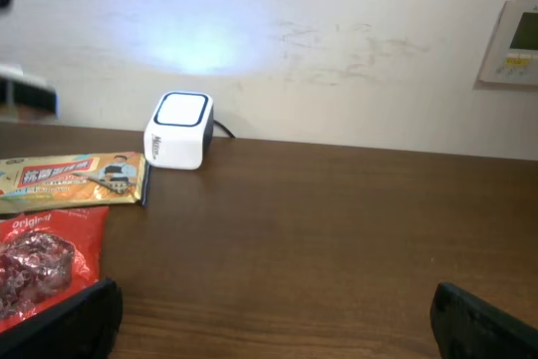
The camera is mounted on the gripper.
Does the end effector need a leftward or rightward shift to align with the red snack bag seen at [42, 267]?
left

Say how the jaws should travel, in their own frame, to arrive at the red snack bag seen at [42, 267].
left by 0.194 meters; down by 0.107 meters; forward by 0.138 meters

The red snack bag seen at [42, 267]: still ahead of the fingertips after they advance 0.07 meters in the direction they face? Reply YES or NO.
YES

